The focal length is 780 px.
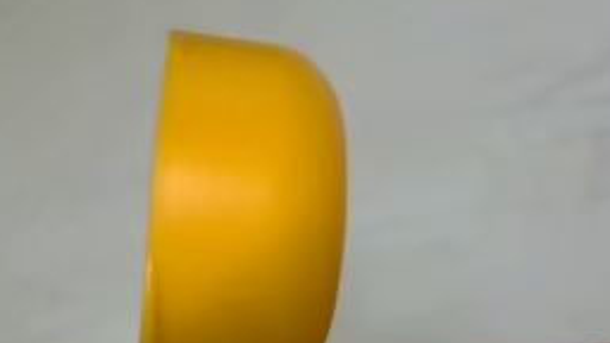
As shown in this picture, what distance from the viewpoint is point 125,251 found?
1.867 feet

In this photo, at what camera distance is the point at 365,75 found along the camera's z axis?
45.9 centimetres

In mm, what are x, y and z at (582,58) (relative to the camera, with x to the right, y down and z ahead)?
(140, -58, 434)

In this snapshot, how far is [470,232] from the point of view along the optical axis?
19.87 inches

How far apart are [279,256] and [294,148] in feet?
0.048

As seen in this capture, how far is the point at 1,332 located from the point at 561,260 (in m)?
0.453

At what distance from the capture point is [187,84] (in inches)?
4.24

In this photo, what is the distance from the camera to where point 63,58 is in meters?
0.487

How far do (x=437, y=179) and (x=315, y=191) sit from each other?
39.1cm

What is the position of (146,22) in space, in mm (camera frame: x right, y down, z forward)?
(-97, -91, 464)

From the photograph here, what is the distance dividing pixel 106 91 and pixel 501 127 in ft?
0.792

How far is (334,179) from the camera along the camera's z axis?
0.109 metres

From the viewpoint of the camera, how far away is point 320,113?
0.111 m

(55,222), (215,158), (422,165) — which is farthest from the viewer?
(55,222)

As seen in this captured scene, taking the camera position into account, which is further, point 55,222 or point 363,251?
point 55,222

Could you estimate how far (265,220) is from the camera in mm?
101

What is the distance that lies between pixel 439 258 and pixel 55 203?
273 mm

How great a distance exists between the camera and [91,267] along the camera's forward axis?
0.585 metres

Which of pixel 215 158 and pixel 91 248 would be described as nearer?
pixel 215 158

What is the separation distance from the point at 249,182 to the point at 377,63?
362 mm

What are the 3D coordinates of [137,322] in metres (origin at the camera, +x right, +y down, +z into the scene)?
(-0.135, 0.122, 0.608)

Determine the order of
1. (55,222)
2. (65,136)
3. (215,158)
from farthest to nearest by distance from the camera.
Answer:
(55,222) > (65,136) > (215,158)
